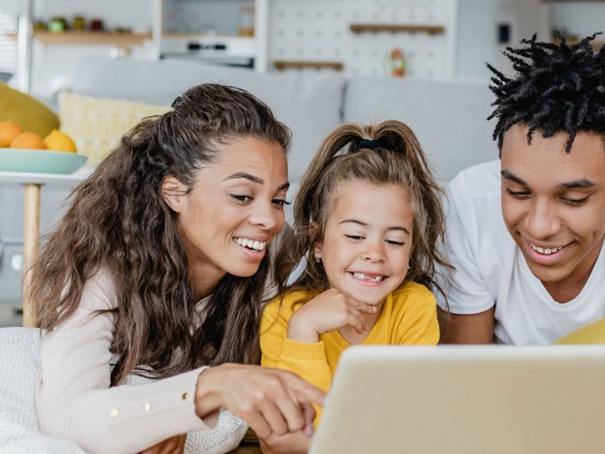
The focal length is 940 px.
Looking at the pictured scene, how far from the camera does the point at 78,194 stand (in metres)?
1.50

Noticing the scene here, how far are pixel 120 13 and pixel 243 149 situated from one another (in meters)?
5.85

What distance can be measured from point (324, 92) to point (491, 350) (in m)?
2.61

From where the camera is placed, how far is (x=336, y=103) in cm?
337

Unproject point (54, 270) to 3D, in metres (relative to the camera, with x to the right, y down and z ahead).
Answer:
(-0.35, 0.06, 1.36)

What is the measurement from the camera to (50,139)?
85.8 inches

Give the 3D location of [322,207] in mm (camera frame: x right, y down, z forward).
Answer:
(32, -31, 1507)

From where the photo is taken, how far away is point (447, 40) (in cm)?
608

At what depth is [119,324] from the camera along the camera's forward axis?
1.33m

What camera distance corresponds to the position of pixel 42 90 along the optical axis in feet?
23.5

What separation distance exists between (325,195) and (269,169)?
12 cm

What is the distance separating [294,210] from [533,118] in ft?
1.41

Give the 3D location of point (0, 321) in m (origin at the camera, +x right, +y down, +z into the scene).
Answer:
(-1.05, 0.33, 3.32)

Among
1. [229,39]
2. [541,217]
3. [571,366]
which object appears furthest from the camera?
[229,39]

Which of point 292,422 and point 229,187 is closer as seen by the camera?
point 292,422

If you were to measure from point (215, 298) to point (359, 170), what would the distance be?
1.03 feet

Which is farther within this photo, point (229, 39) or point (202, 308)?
point (229, 39)

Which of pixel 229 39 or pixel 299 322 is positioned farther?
pixel 229 39

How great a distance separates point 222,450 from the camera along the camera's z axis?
1.38 m

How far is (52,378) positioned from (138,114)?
6.14 ft

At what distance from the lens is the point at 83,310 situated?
1.30m

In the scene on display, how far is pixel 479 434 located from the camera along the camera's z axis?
35.2 inches

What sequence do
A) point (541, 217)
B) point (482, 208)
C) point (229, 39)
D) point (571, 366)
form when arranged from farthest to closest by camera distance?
point (229, 39) > point (482, 208) > point (541, 217) > point (571, 366)
